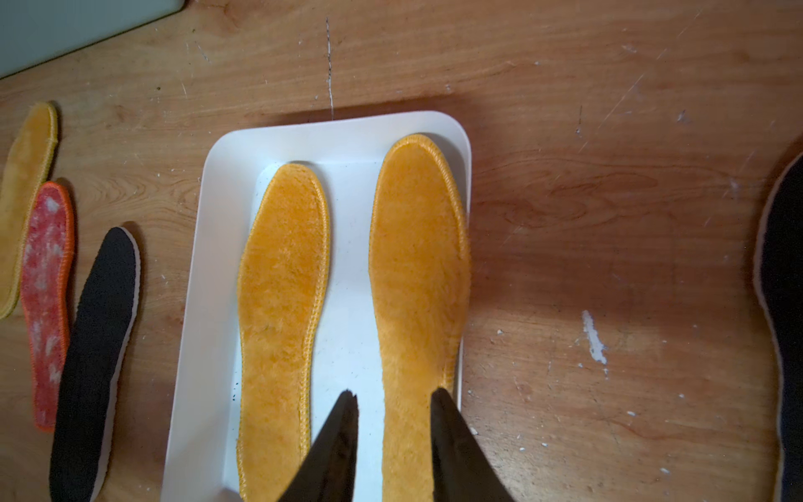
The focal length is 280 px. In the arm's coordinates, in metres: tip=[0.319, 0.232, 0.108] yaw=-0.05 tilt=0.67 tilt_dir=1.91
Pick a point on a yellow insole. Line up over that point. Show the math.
Yellow insole: pixel (282, 277)
Spot straight below the gripper: (428, 359)
Offset right in the image ≈ -0.110 m
Offset up in the image ≈ 0.043 m
Image right, in the arm's axes = (cos(yaw), sin(yaw)) = (cos(-0.05), sin(-0.05)) = (0.999, -0.050)
Image up, in the arm's axes = (-sin(yaw), cos(yaw)) = (0.050, 0.999)
Move = offset right × image right + offset up × image up = -0.110 × (0.999, -0.050) + 0.043 × (0.050, 0.999) = (-0.108, 0.048) m
Goal = tip + move = (0.319, 0.232) + (-0.108, 0.048) = (0.211, 0.280) m
Distance to move = √((-0.108)² + 0.048²) = 0.118 m
Lined up to begin with (within 0.02 m)? 0.118 ≥ 0.02, so no
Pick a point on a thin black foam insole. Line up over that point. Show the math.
Thin black foam insole: pixel (110, 295)
Spot straight below the gripper: (428, 359)
Offset right in the image ≈ -0.312 m
Offset up in the image ≈ 0.026 m
Image right, in the arm's axes = (cos(yaw), sin(yaw)) = (cos(-0.05), sin(-0.05)) = (0.999, -0.050)
Image up, in the arm's axes = (-sin(yaw), cos(yaw)) = (0.050, 0.999)
Move = offset right × image right + offset up × image up = -0.312 × (0.999, -0.050) + 0.026 × (0.050, 0.999) = (-0.310, 0.042) m
Goal = tip + move = (0.319, 0.232) + (-0.310, 0.042) = (0.009, 0.274) m
Distance to move = √((-0.310)² + 0.042²) = 0.313 m
Lined up to begin with (within 0.02 m)? 0.313 ≥ 0.02, so no
